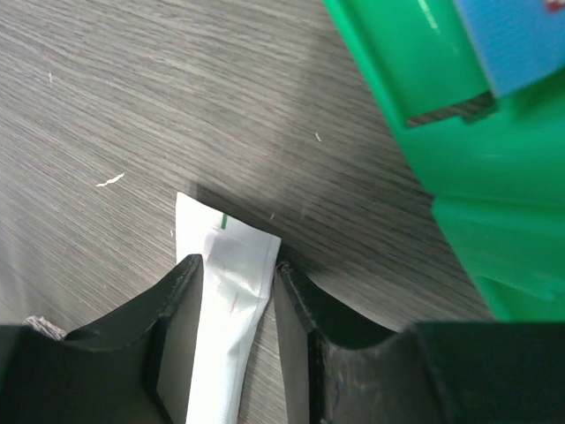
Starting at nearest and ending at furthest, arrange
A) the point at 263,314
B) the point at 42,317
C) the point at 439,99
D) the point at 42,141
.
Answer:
the point at 439,99 → the point at 263,314 → the point at 42,141 → the point at 42,317

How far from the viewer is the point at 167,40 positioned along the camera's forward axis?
133 millimetres

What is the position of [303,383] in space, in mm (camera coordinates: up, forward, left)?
(-37, 83, -4)

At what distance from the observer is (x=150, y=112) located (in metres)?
0.151

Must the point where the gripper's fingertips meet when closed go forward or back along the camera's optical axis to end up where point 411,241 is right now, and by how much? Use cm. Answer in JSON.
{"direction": "back", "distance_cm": 2.6}

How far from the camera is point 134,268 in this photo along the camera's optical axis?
7.97 inches

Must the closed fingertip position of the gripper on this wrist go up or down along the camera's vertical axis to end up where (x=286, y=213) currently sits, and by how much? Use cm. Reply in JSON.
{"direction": "up", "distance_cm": 1.9}

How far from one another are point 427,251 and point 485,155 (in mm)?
66

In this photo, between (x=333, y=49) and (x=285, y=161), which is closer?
(x=333, y=49)

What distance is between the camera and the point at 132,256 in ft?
0.650

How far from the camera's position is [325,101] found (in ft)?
0.383

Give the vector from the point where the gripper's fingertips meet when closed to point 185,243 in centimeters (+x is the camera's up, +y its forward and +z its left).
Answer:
(0.7, 0.9, 2.2)

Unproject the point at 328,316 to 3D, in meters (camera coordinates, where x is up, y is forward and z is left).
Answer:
(-0.023, 0.086, -0.010)

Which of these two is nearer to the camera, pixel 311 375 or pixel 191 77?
pixel 311 375

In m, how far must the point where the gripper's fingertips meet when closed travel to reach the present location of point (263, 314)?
0.034

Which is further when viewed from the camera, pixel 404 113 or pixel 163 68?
pixel 163 68

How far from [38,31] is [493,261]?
0.644ft

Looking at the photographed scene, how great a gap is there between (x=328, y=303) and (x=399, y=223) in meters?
0.041

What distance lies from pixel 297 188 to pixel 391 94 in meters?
0.062

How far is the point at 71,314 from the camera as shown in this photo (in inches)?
10.53

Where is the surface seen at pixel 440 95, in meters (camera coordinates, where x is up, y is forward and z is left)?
(0.019, 0.066, -0.026)

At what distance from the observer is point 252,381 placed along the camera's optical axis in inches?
7.53

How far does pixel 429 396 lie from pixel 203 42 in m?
0.124

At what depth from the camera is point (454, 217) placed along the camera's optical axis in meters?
0.074

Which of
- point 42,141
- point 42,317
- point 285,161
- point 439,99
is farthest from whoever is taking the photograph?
point 42,317

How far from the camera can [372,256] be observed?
0.131 metres

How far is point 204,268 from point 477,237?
0.352 feet
